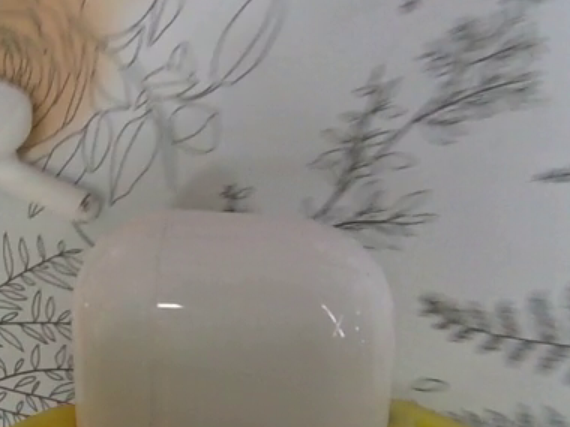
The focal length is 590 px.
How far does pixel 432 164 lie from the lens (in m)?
0.10

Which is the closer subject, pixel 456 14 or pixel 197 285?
pixel 197 285

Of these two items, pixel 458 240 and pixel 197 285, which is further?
pixel 458 240

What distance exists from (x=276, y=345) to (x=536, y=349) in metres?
0.06

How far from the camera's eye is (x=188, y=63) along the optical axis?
106mm

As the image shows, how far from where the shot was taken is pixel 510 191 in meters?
0.10

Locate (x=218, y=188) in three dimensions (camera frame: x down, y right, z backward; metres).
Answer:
(-0.005, -0.012, -0.107)

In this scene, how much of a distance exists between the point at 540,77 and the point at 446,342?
0.156 feet

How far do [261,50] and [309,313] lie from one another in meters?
0.05

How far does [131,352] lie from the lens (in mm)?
72

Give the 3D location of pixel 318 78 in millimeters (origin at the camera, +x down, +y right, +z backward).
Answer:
(-24, 6, -104)

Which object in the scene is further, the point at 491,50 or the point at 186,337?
the point at 491,50

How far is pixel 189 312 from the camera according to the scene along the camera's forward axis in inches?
2.77

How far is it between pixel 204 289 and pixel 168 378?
0.01 m

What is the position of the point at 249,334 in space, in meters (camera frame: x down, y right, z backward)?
(0.015, -0.004, -0.070)

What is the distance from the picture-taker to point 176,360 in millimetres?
71

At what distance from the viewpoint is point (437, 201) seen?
0.10 m

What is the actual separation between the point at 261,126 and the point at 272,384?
50mm

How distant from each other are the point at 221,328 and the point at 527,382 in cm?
6.3

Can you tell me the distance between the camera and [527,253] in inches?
4.07

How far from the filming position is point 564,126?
101 mm
